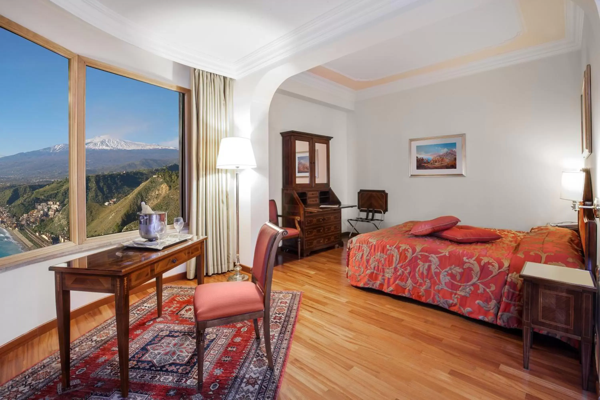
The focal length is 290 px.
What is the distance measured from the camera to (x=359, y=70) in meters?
4.88

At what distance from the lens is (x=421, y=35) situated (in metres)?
3.64

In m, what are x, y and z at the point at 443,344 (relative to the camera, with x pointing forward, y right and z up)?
(2.26, 1.10, -1.11)

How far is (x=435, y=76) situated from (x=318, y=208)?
9.84ft

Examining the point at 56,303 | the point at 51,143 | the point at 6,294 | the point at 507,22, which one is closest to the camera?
the point at 56,303

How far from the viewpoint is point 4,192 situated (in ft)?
7.45

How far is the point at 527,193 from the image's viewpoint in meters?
4.25

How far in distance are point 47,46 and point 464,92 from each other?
17.5ft

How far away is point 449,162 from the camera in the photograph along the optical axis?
16.4 ft

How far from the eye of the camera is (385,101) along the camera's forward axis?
5.73 metres

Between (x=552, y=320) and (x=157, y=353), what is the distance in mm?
2683

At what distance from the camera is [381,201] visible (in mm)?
5855

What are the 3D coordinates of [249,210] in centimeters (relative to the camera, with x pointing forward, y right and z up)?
(399, -68, -15)

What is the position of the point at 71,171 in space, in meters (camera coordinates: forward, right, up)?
(2.73, -2.12, 0.26)

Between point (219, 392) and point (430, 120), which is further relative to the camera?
point (430, 120)

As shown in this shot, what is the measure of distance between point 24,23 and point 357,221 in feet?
17.7

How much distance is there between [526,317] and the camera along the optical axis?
77.5 inches

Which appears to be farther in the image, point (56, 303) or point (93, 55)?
point (93, 55)

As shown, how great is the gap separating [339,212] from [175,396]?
3988 mm

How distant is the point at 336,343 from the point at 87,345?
6.21 ft

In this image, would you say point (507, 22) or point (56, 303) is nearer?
point (56, 303)

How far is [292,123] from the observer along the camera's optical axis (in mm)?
5359

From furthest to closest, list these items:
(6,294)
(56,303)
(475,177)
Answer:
(475,177) > (6,294) > (56,303)
